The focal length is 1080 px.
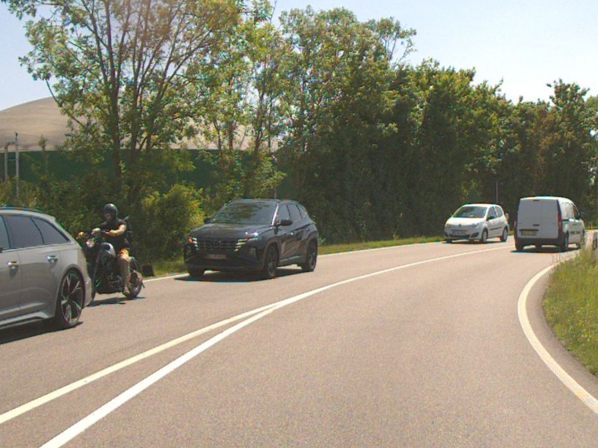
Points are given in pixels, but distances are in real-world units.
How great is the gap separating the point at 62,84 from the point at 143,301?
13952 mm

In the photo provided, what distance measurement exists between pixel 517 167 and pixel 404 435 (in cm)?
5145

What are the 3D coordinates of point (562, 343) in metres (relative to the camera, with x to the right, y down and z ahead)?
(3.02, 1.31, 12.25)

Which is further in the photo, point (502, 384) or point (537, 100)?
point (537, 100)

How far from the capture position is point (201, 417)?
26.0ft

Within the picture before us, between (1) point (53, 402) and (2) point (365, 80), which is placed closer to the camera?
(1) point (53, 402)

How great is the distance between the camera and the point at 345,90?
4172cm

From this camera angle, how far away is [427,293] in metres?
19.1

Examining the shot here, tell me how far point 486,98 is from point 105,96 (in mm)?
23624

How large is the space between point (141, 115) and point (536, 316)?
49.4 ft

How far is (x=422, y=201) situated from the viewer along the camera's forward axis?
46.6 m

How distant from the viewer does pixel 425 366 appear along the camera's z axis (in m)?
10.5

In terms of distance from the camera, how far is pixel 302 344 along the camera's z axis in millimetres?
12074

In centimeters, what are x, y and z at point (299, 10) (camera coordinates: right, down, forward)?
(2, -774, 4091)

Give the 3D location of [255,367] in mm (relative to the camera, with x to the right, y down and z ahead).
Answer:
(-418, 1321, 10429)

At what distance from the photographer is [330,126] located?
42.8 m

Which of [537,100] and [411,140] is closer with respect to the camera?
[411,140]

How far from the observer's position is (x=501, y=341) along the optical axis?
12.5m

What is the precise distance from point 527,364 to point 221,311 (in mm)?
5898

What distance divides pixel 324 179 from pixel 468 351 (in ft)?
101

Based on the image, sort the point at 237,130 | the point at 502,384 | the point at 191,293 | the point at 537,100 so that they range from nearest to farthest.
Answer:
1. the point at 502,384
2. the point at 191,293
3. the point at 237,130
4. the point at 537,100

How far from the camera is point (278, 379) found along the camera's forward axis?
31.7ft

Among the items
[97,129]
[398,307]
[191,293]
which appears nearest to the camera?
[398,307]
